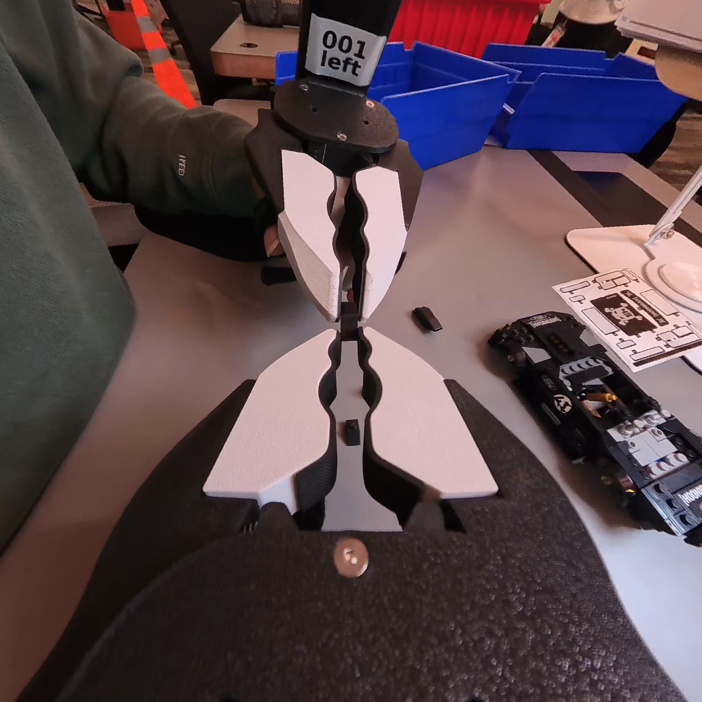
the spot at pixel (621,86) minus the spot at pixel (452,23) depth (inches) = -5.2
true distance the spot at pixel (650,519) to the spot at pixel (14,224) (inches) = 15.4
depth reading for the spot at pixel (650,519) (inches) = 6.5
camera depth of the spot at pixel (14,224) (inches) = 6.4
